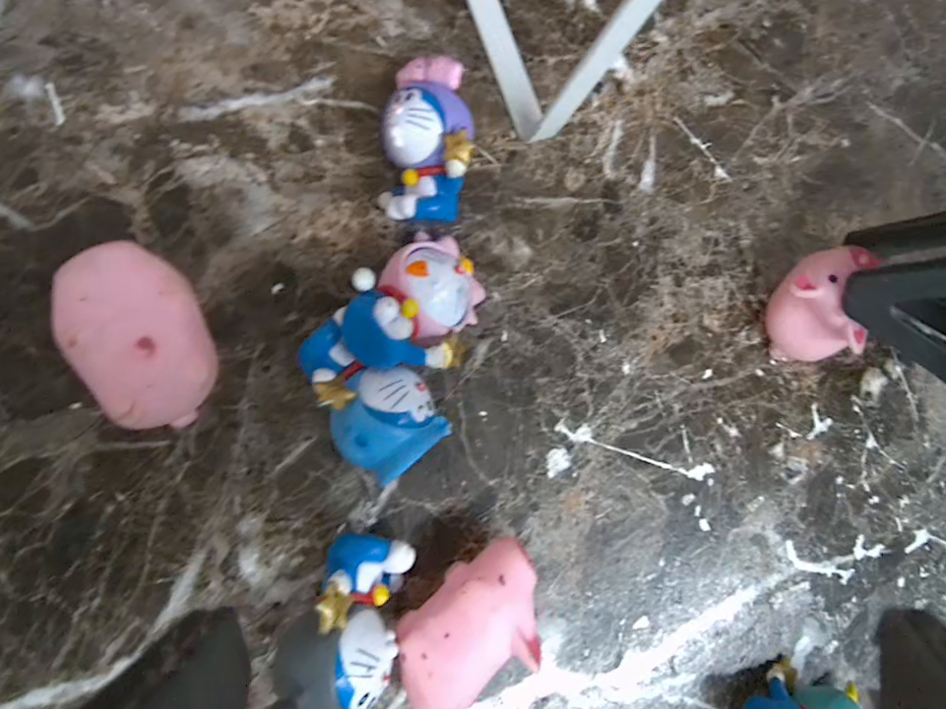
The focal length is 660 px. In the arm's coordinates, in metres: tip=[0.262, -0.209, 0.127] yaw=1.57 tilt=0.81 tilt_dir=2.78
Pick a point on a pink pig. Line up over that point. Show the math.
Pink pig: at (475, 625)
Going straight down, the gripper lands at: (419, 548)
Offset right in the image ≈ 0.011 m
Offset up in the image ≈ -0.016 m
Image right, in the arm's axes = (cos(yaw), sin(yaw)) = (cos(1.57), sin(1.57)) = (0.001, 1.000)
Image up, in the arm's axes = (-sin(yaw), cos(yaw)) = (-1.000, 0.001)
Move = offset right * image right + offset up * image up = 0.011 * (0.001, 1.000) + (-0.016) * (-1.000, 0.001) = (0.016, 0.011) m
New position = tip + move = (0.262, -0.209) + (0.016, 0.011) = (0.278, -0.198) m
Distance to move = sqrt(0.016^2 + 0.011^2) = 0.019 m
Lined up already (within 0.02 m)? 0.019 < 0.02, so yes
